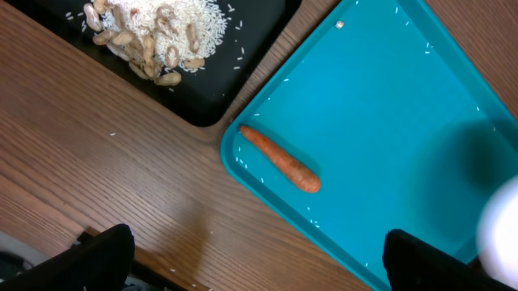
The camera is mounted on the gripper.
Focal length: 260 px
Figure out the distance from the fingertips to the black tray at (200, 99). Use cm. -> The gap between the jaw tips and the black tray at (200, 99) is about 24.6cm.
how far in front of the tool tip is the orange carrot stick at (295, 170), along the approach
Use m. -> Ignoring sideways offset, the orange carrot stick at (295, 170) is ahead of the fingertips along the approach axis by 0.202m.
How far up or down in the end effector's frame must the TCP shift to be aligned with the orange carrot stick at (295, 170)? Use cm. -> The TCP, moving up or down in the tool frame to center on the orange carrot stick at (295, 170), needs to go 9.5cm down.
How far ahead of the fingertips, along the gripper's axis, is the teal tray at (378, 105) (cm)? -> Depth-wise, along the approach, the teal tray at (378, 105) lies in front of the fingers by 25.5cm.
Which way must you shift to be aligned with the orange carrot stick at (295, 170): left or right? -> Aligning the TCP with the orange carrot stick at (295, 170) requires a shift to the right.
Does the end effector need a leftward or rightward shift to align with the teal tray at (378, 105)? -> In the photo, the teal tray at (378, 105) is found to the right of the gripper.
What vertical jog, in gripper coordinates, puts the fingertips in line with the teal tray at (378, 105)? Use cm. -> In the end effector's frame, the vertical correction needed to align with the teal tray at (378, 105) is 2.9cm down.
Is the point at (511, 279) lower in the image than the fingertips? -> Yes.
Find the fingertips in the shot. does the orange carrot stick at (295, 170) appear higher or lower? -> In the shot, the orange carrot stick at (295, 170) appears higher than the fingertips.
